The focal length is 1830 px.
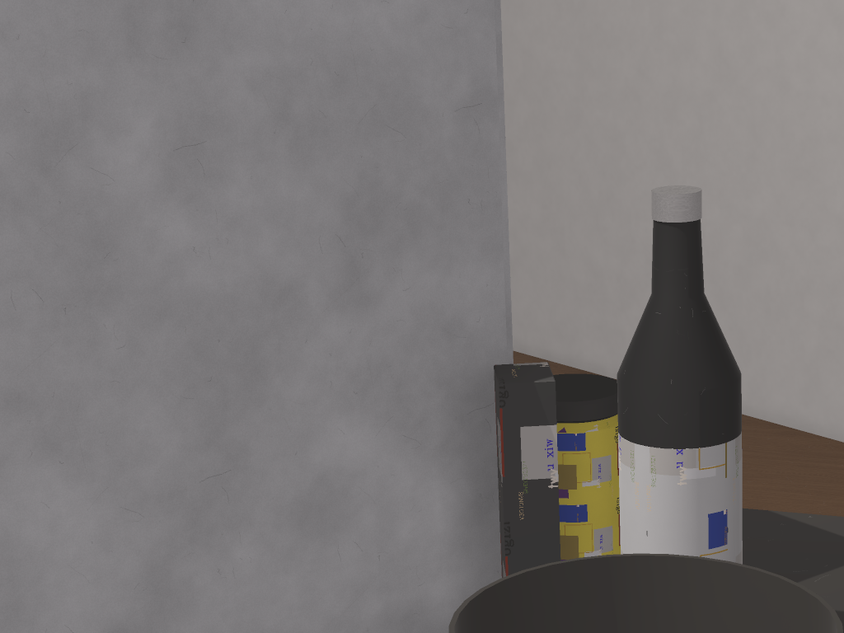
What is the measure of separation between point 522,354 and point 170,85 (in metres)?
3.980

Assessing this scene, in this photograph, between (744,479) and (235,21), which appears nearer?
(235,21)

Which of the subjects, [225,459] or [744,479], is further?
[744,479]

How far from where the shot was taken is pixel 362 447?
1146mm

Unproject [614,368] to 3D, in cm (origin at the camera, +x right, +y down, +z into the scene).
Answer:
(49.3, 13.2, 470.1)

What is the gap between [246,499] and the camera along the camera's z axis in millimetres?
1102

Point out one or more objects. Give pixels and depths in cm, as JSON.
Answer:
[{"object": "bottle", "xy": [679, 405], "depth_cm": 109.5}]

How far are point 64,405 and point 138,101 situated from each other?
174 mm

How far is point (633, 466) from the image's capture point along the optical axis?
44.14 inches

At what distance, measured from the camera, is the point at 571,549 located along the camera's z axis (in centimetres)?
123.9

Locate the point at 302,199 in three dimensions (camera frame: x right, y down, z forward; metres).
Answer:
(-0.071, -0.070, 1.090)

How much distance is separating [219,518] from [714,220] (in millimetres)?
3345

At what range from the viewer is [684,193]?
42.91 inches

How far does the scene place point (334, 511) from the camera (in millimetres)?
1142

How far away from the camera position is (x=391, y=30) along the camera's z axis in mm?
1106

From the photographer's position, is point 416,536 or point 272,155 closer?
point 272,155

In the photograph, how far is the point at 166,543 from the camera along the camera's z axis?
3.528ft

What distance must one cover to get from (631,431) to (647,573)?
0.112m
